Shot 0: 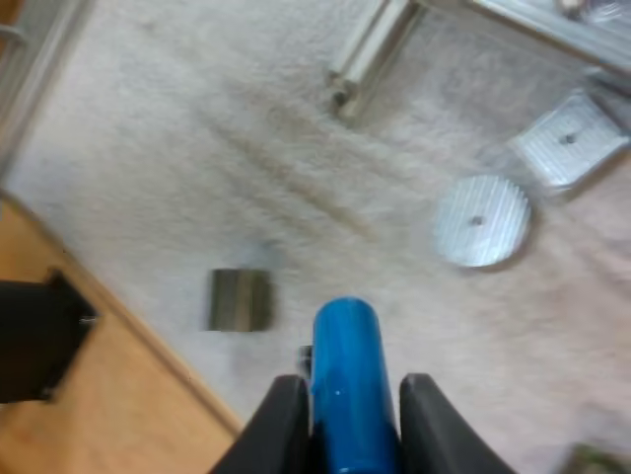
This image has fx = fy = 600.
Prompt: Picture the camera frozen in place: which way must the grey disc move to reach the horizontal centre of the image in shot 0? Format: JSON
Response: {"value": "left"}

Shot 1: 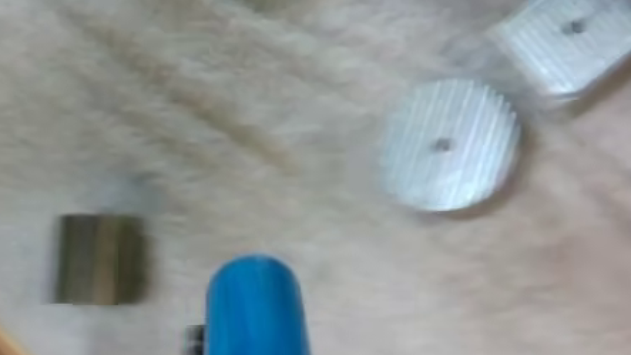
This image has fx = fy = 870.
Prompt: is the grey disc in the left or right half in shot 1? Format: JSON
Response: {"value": "right"}

